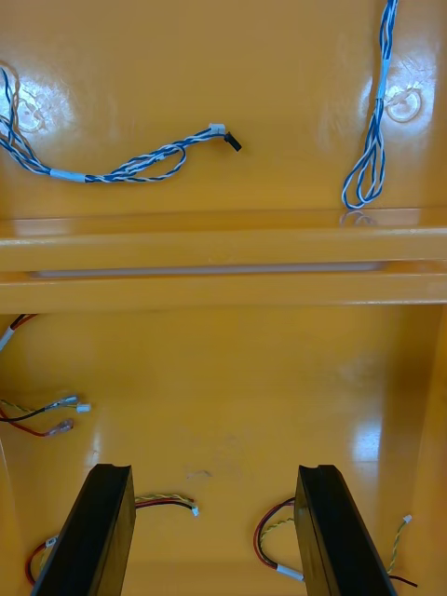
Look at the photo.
* **camera-to-spot at column 286, row 594 distance (cm):** 29.6
* **Euclidean distance the spot at column 26, row 142 to the spot at column 424, row 437 (cm):** 31.7
* **the spot at column 26, row 142 distance from lens (cm):** 20.2
* **the spot at column 160, row 488 camera distance (cm):** 26.7
* **viewer distance to the spot at column 428, row 537 (cm):** 26.5
* **the spot at column 137, row 97 observed depth (cm):** 19.6
* **estimated depth of the spot at column 294, row 474 (cm):** 26.5
